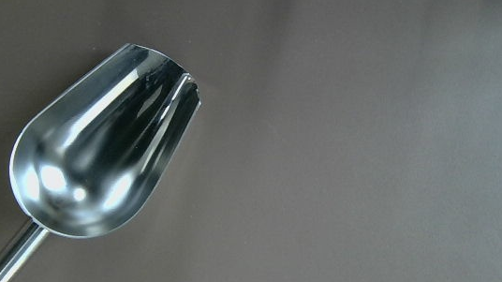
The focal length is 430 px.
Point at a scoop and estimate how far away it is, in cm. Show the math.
Location: (90, 159)
Edges: (16, 142), (95, 236)
Size in pixels = sqrt((95 - 16)^2 + (236 - 142)^2) = 123 px
Actual size: about 8.3 cm
Distance from the camera = focal length * actual size / size in pixels = 430 * 8.3 / 123 = 29.0 cm
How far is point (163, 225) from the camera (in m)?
0.335
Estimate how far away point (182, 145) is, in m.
0.333
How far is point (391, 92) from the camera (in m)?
0.327
